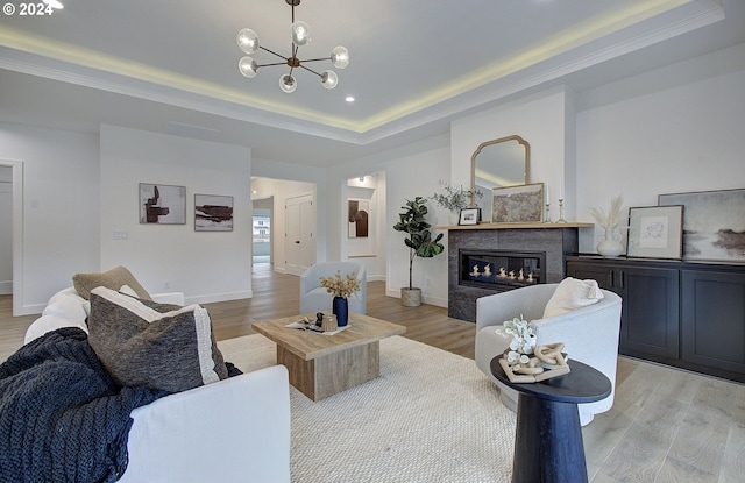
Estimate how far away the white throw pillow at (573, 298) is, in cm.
215.6
